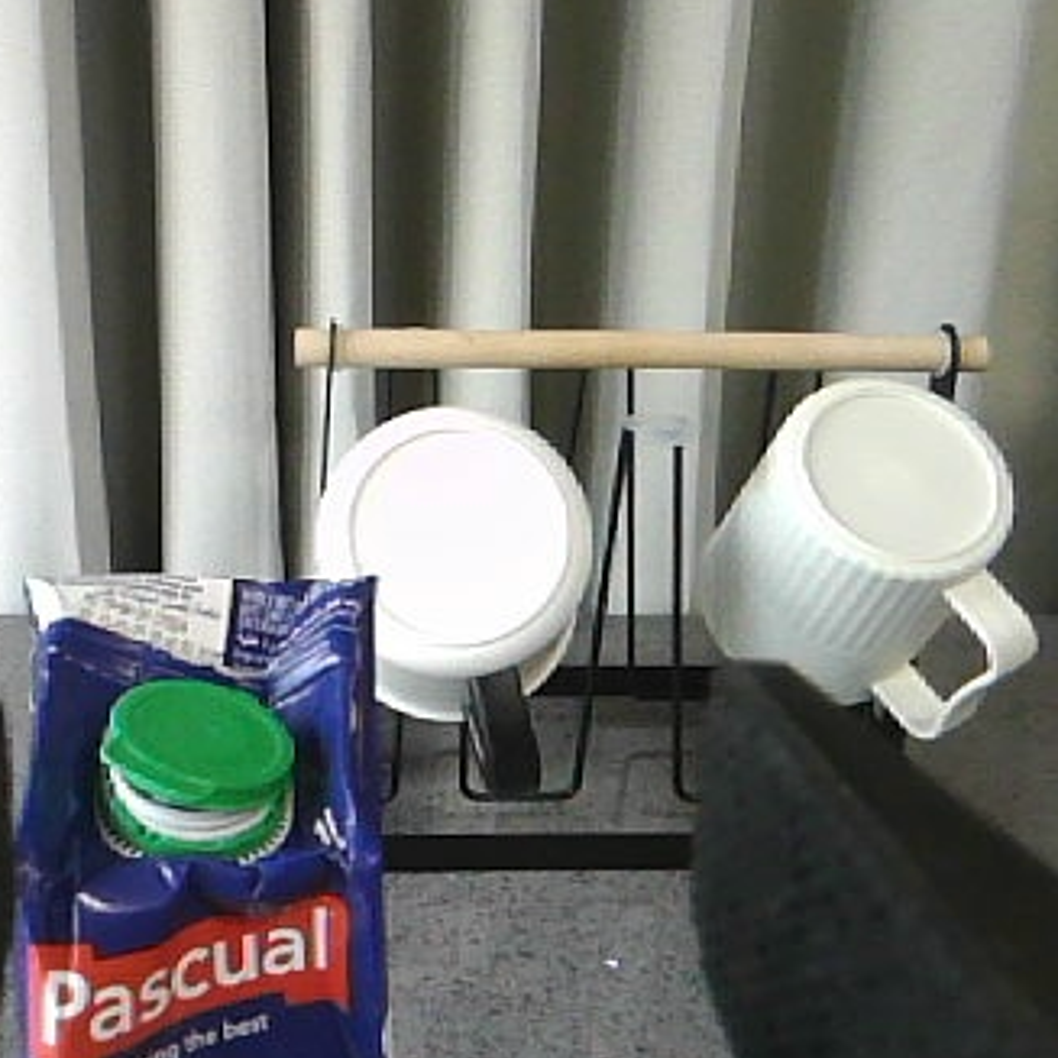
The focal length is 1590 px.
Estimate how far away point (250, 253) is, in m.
0.68
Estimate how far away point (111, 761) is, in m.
0.24
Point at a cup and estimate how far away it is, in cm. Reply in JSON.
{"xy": [862, 535], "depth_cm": 49.1}
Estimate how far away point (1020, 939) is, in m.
0.08
